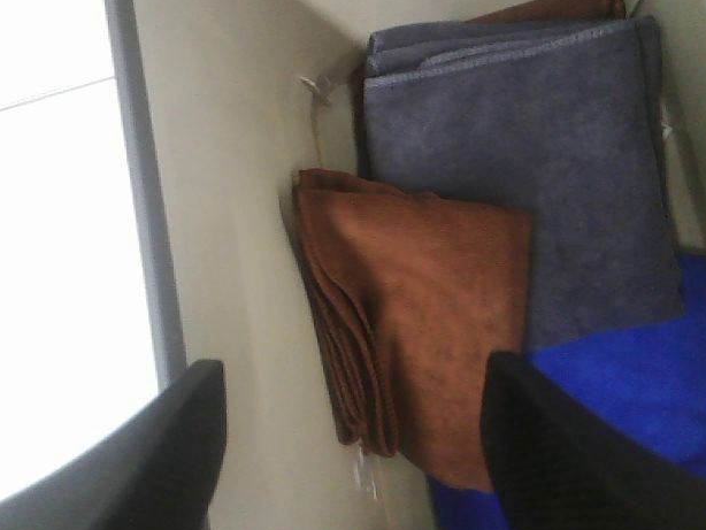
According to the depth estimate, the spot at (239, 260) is 25cm from the camera.
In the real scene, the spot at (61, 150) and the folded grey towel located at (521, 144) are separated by 34cm, point to point.
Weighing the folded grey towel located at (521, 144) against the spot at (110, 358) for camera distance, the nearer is the folded grey towel located at (521, 144).
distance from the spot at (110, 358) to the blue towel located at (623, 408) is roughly 34cm
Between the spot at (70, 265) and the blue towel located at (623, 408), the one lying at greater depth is the spot at (70, 265).
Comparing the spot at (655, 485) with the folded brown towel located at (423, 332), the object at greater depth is the folded brown towel located at (423, 332).
